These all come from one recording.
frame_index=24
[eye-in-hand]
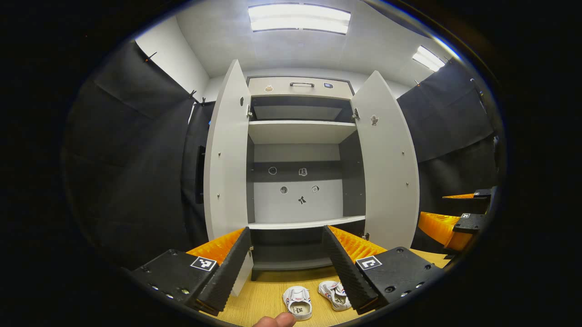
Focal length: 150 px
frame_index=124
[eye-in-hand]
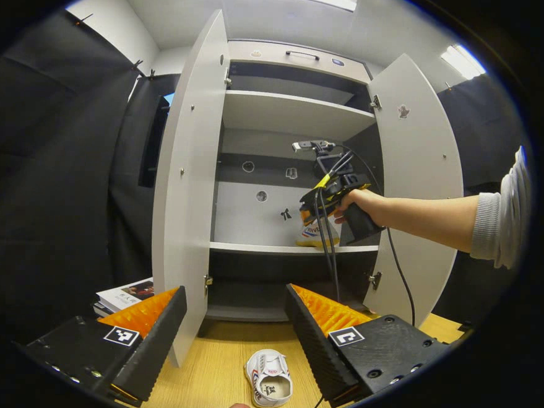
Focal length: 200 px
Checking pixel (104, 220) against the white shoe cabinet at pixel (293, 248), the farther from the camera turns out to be pixel (104, 220).
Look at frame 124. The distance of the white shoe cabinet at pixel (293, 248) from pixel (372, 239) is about twenty-eight centimetres.
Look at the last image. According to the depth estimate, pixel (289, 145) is seventy-one centimetres from the camera.
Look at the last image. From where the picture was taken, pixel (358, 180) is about thirty-seven centimetres away.
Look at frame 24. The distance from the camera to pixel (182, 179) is seventy-nine centimetres.
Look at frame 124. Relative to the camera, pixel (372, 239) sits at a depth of fifty-six centimetres.
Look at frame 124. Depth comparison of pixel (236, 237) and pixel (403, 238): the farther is pixel (236, 237).
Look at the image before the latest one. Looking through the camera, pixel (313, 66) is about two hundred two centimetres away.
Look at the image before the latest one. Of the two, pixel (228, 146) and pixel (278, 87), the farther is pixel (278, 87).
